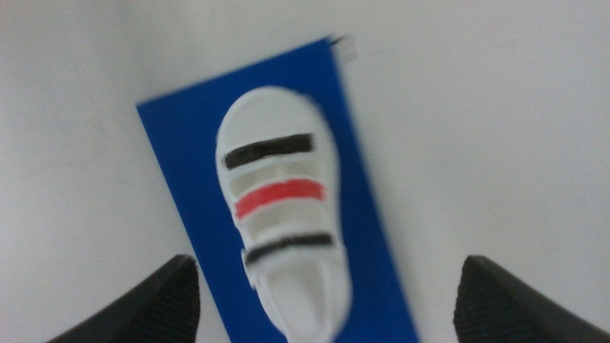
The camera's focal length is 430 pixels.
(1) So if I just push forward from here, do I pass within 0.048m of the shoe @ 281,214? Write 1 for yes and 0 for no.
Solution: 1
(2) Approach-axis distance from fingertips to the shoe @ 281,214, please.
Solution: 7.3cm more.
